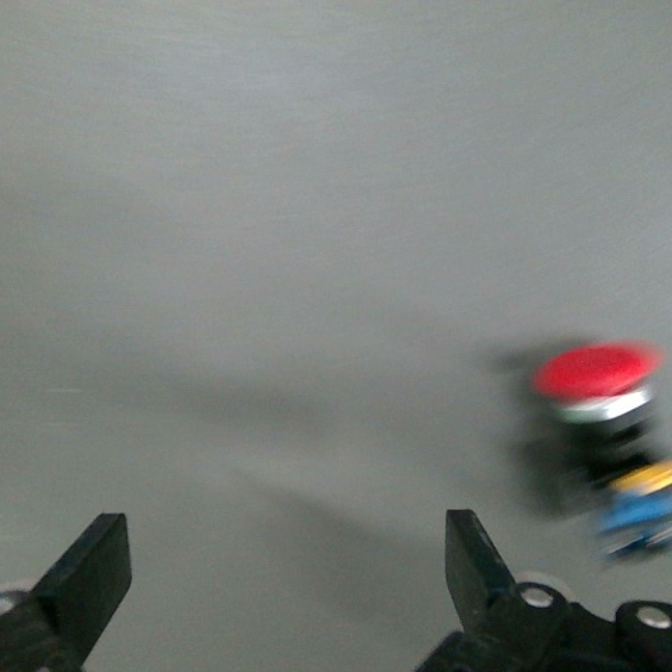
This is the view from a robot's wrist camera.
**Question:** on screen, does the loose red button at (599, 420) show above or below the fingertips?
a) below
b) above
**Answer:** b)

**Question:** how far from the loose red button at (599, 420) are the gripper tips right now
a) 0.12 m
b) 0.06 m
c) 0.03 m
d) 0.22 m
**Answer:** a)

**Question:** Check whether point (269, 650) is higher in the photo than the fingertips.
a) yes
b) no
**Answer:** b)

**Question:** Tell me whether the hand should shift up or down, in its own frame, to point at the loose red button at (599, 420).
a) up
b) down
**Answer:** a)

